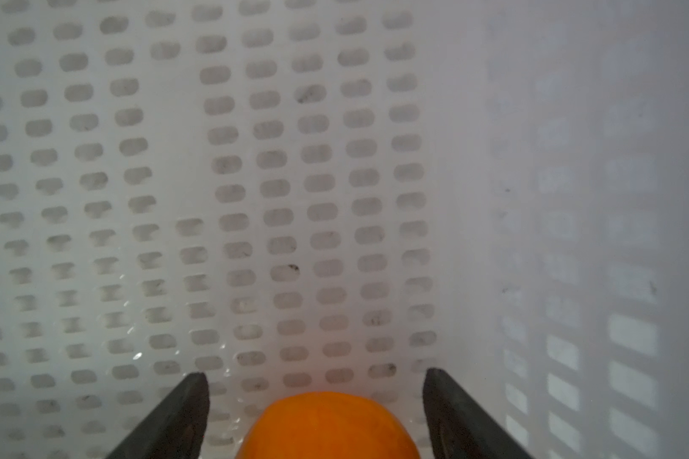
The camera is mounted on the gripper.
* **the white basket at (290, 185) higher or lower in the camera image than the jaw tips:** Higher
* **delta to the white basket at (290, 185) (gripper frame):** Left 1 cm, up 5 cm, forward 3 cm
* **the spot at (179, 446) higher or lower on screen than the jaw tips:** Lower
